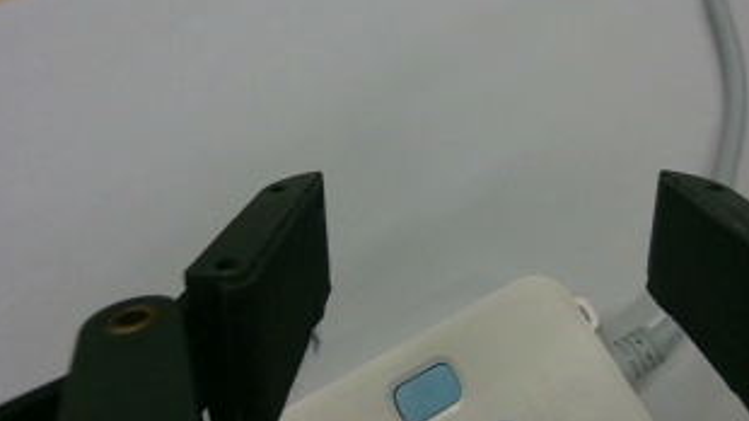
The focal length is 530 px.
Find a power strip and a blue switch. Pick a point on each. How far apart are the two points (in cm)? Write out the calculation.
Power strip: pixel (501, 388), depth ≈ 14.6 cm
Blue switch: pixel (428, 393), depth ≈ 14.6 cm
Gap in the image plane ≈ 2.0 cm
Depth gap = 14.6 - 14.6 = 0.0 cm
Distance = sqrt(gap in the image plane^2 + depth gap^2) = sqrt(2.0^2 + 0.0^2) = 2.0 cm
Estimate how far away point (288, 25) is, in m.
0.25
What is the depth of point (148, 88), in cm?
23.7
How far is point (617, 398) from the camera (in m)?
0.14
